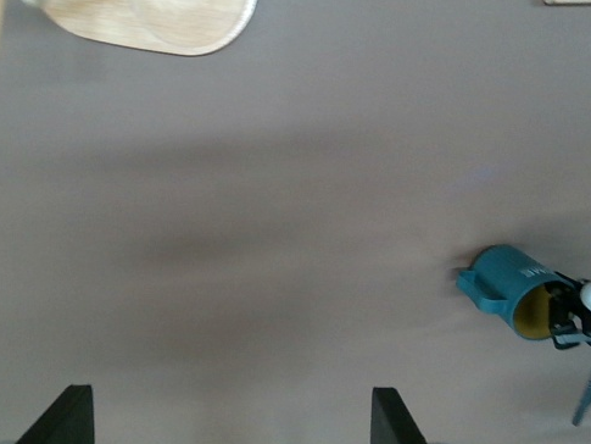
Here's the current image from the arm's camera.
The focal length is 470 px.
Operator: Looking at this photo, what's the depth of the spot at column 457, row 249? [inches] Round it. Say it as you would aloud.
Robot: twenty-four inches
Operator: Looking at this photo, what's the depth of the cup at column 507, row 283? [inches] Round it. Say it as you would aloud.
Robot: twenty-two inches
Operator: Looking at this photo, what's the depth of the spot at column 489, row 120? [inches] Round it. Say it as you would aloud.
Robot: twenty-two inches
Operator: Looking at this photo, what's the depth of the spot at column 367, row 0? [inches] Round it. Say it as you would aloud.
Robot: nineteen inches
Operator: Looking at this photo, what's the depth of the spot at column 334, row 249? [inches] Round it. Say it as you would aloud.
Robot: twenty-three inches
